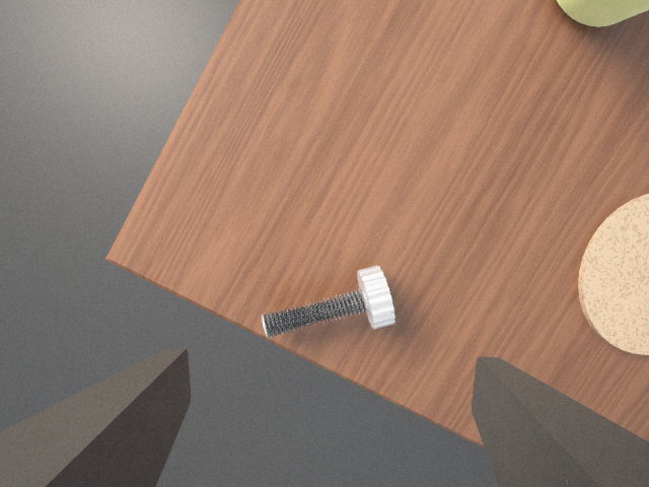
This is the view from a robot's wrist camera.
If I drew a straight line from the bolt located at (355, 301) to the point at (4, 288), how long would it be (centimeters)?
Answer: 108
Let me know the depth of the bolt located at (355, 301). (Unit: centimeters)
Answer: 21
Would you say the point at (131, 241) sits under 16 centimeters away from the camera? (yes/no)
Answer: No.
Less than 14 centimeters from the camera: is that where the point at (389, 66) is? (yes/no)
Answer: No.
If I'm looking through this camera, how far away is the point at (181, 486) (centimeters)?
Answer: 112
